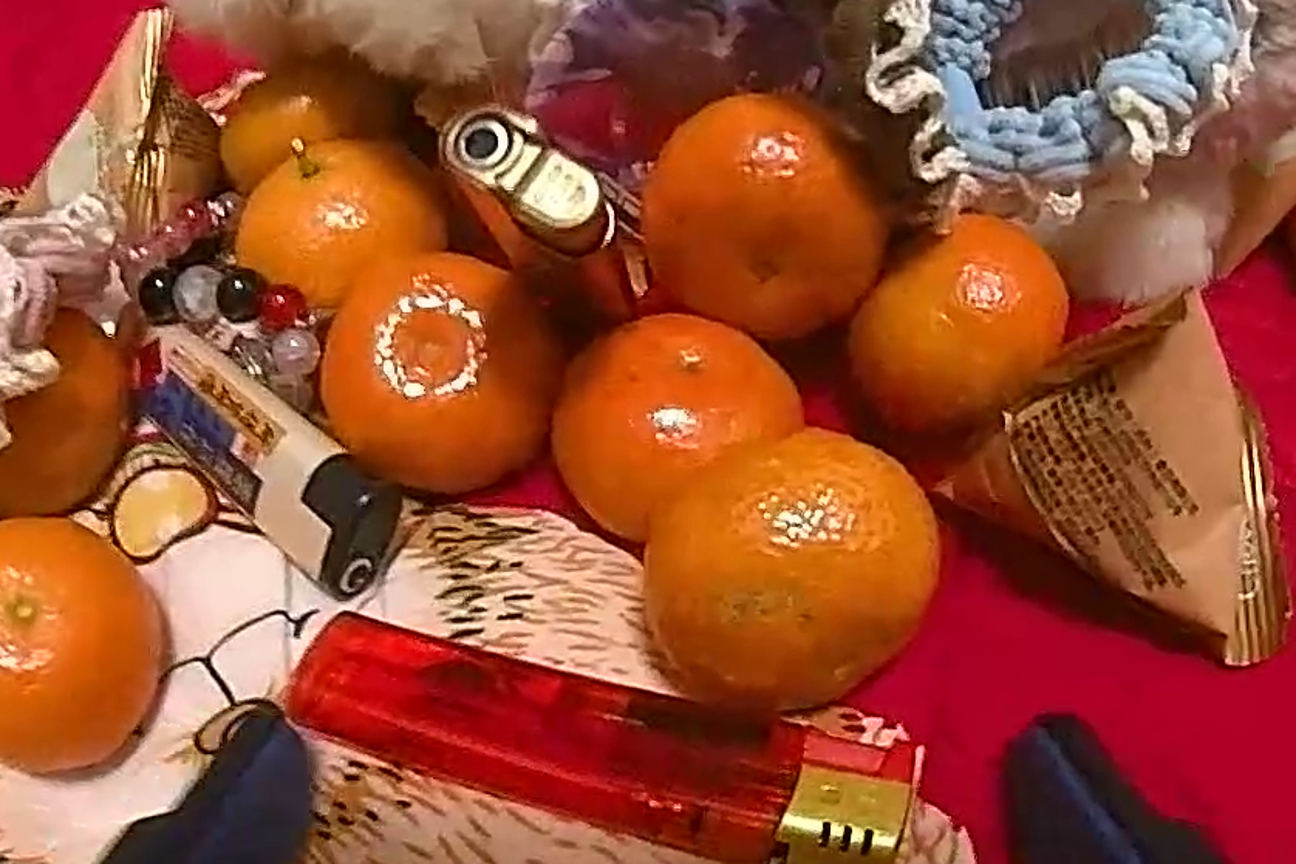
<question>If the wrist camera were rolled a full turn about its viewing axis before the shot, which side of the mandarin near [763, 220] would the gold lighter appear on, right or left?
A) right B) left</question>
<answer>B</answer>
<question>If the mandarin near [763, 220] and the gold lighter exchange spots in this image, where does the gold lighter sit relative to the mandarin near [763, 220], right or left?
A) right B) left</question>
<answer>A</answer>
